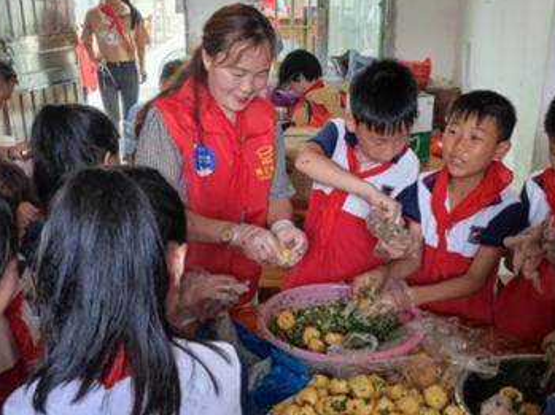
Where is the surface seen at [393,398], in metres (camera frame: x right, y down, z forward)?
(0.26, 0.43, 1.37)

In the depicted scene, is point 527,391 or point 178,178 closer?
point 527,391

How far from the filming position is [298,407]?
4.39ft

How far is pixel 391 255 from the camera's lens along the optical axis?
195cm

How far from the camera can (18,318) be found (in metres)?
1.55

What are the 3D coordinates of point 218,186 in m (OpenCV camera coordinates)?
(-0.18, -0.06, 1.93)

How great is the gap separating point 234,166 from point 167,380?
3.62 ft

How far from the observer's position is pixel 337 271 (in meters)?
2.19

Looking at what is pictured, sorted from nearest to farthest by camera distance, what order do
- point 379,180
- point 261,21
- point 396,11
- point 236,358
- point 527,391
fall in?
point 236,358 → point 527,391 → point 261,21 → point 379,180 → point 396,11

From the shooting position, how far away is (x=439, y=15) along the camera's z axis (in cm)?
651

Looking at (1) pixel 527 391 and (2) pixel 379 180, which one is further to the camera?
(2) pixel 379 180

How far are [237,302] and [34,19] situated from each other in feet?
16.4

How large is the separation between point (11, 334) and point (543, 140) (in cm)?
375

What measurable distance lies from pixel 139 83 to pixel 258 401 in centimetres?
599

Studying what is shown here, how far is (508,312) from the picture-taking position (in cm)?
201

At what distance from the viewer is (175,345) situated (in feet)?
3.12

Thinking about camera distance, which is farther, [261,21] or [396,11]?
[396,11]

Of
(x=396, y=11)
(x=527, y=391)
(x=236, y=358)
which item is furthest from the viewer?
(x=396, y=11)

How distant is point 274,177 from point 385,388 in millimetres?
876

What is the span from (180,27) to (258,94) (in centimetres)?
1302

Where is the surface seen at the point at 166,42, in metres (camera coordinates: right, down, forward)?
(-2.45, -3.63, 14.01)

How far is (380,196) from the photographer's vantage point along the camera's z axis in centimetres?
194

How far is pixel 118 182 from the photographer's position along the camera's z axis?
0.90 meters
